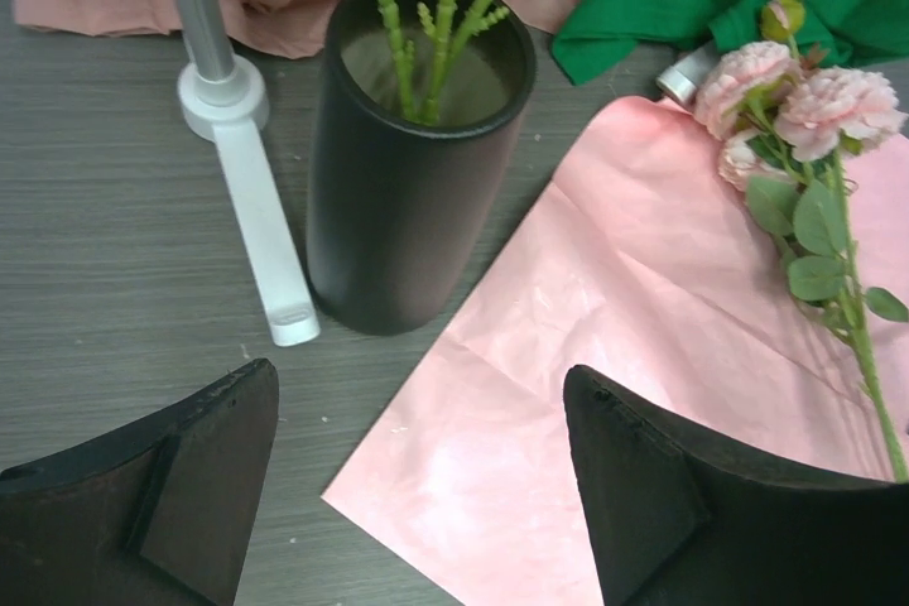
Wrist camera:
If a flash went off at the camera, which object would its light reach first, the flower at 842,104 or the black vase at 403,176?
Answer: the black vase
Which is nearer the left edge of the frame, the black vase or the flower at 842,104?
Answer: the black vase
Going by the picture, should the paper at 630,287 be shifted left or right to make it more off-centre?
Answer: right
For someone being photographed and looking back at this camera, is the paper at 630,287 on their right or left?
Answer: left
To carry something from the flower at 842,104 over to the black vase, which direction in the camera image does the arm travel, left or right?
Answer: left
